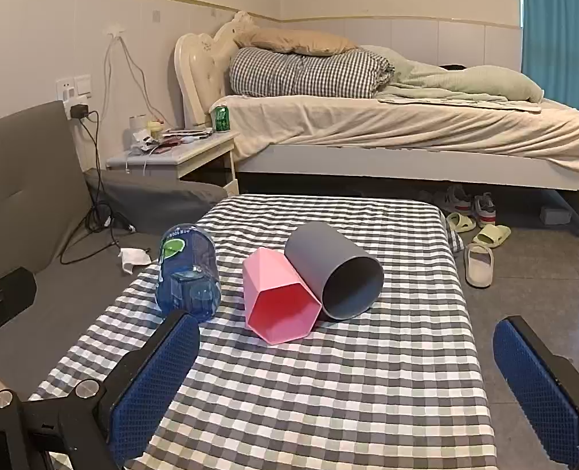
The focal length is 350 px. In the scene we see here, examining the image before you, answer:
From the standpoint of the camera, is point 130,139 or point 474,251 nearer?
point 474,251

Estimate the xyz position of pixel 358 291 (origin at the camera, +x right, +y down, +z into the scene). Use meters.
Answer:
(0.069, 0.059, 0.357)

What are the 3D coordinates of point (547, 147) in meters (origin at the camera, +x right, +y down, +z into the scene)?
(1.102, -0.372, 1.198)

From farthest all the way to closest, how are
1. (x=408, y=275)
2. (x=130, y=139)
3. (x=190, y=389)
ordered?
(x=130, y=139) > (x=408, y=275) > (x=190, y=389)

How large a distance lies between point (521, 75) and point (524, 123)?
703mm

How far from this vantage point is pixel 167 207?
99.7 cm

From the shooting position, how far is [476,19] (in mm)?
2220

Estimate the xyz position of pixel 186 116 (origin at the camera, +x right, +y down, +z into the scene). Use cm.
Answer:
(-56.5, -61.3, 175.9)

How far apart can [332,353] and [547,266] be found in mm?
1341

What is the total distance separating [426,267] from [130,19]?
1.56 metres

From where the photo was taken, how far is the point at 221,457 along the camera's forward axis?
21.5cm

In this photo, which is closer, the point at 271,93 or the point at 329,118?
the point at 329,118

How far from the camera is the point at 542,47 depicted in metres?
2.10

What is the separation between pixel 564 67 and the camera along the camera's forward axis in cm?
208.9

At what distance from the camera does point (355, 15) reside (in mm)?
2521

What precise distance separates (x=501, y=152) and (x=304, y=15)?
2.20 meters

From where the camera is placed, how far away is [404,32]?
2.45 meters

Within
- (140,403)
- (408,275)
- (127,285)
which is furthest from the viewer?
(127,285)

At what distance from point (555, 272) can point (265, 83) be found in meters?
1.64

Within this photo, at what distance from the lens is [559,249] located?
4.144 feet

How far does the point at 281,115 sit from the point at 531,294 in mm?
1314

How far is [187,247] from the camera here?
14.50 inches

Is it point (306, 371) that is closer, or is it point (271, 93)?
point (306, 371)
